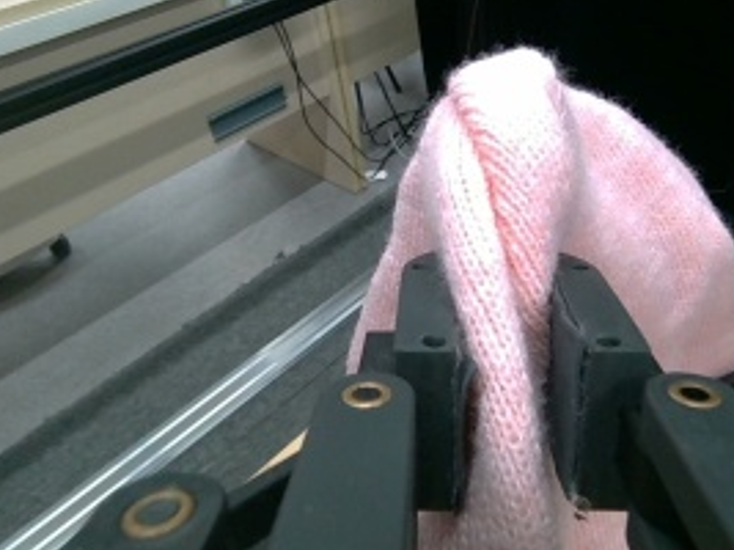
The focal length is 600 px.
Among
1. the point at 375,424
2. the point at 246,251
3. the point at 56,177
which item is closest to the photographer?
the point at 375,424

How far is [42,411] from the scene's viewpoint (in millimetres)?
1339

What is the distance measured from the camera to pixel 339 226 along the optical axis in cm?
166.4

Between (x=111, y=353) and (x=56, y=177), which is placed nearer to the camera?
(x=56, y=177)

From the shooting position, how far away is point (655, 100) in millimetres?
1291

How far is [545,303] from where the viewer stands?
9.0cm

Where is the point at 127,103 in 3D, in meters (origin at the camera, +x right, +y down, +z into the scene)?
(-0.471, -0.343, 1.239)

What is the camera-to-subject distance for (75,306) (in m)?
1.568

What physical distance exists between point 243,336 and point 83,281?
52.0 cm

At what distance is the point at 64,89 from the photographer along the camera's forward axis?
0.831 m

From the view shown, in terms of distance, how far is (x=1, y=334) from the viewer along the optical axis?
1.536 meters

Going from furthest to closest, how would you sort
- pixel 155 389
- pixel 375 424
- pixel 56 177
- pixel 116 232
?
pixel 116 232
pixel 155 389
pixel 56 177
pixel 375 424

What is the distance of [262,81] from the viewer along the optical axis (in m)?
1.423

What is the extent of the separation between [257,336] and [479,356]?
1.349 meters

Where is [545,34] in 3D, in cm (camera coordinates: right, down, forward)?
(44.0, -59.3, 141.7)

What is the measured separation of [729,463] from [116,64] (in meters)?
0.938

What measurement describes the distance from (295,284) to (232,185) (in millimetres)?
529

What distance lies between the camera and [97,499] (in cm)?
116.4

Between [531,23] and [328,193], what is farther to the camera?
[328,193]

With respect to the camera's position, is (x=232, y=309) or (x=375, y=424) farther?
(x=232, y=309)

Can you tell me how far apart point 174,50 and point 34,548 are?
0.885m

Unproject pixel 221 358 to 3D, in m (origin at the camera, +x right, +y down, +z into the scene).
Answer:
(-0.317, 0.185, 1.366)

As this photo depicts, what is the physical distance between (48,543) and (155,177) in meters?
0.728
